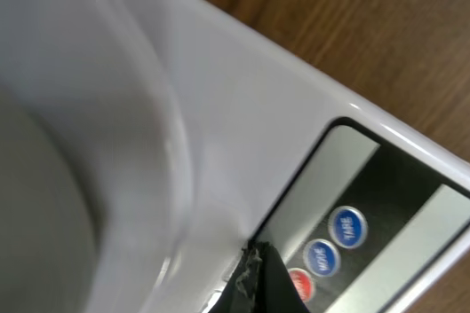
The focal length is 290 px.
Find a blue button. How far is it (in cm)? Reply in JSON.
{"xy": [346, 223], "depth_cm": 8.9}
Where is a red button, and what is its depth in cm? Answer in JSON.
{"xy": [300, 277], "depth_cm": 9.8}
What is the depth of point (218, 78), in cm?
7.9
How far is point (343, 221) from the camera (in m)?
0.089
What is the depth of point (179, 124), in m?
0.081
